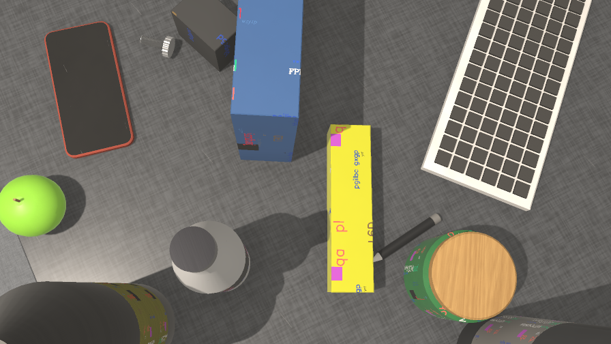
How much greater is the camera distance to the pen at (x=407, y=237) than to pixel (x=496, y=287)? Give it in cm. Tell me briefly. 9.4 cm behind.
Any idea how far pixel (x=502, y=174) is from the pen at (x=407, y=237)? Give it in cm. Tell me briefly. Roughly 13.4 cm.
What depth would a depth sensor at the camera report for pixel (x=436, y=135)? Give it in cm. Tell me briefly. Pixel (x=436, y=135) sits about 60.9 cm away.
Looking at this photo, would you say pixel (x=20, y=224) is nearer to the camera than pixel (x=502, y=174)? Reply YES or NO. YES.
